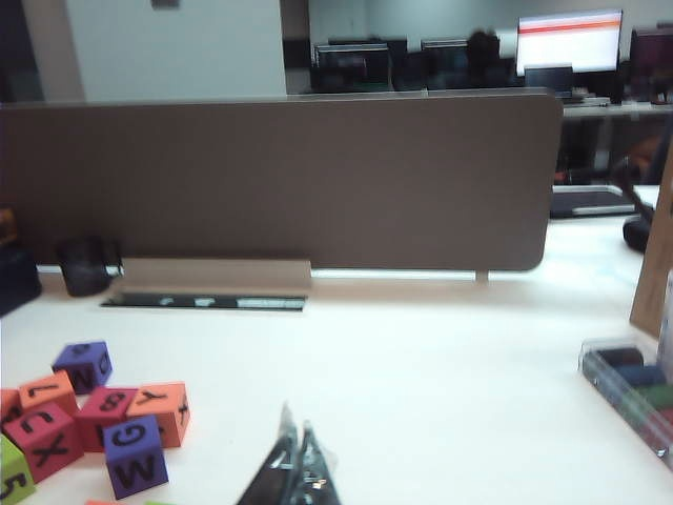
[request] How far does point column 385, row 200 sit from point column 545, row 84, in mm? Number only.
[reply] 2963
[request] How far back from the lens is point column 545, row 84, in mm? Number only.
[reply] 3298
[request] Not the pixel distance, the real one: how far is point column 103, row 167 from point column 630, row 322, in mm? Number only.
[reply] 938
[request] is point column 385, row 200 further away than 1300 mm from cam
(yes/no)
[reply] No.
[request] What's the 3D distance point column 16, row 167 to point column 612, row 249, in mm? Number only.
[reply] 1207
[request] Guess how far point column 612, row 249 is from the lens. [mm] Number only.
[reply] 1020
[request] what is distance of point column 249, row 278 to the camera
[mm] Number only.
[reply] 904
